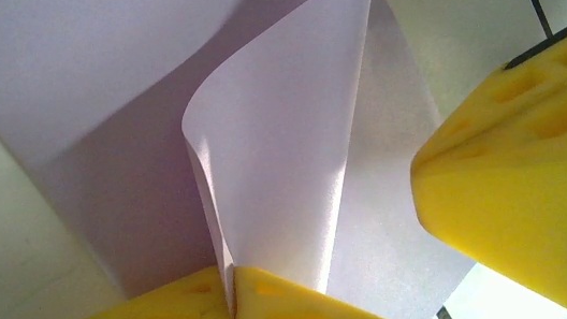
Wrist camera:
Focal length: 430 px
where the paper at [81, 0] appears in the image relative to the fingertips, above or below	above
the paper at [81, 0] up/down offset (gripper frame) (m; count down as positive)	-0.059
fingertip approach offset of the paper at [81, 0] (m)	0.017
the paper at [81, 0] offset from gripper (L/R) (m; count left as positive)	+0.030
